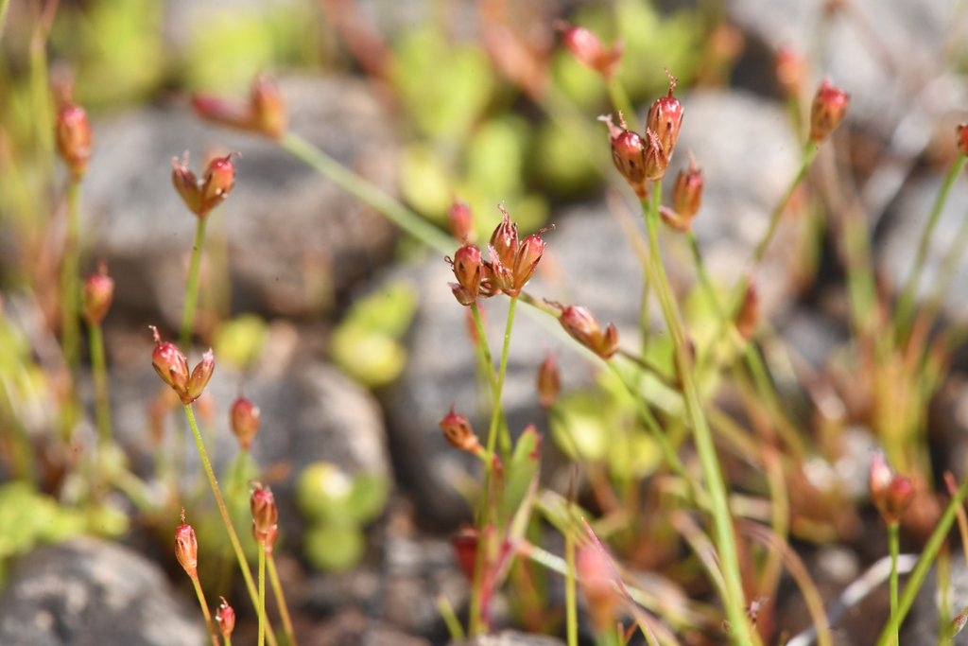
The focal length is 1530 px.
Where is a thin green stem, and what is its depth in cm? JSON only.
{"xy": [71, 279], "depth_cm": 12.6}
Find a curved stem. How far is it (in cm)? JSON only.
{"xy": [368, 194], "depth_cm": 12.2}
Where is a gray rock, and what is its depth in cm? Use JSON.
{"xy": [259, 215], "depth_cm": 15.1}
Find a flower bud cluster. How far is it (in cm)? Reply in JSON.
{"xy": [648, 145], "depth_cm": 9.5}
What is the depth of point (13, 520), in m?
0.120
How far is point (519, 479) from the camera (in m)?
0.108
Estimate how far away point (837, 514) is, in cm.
12.6
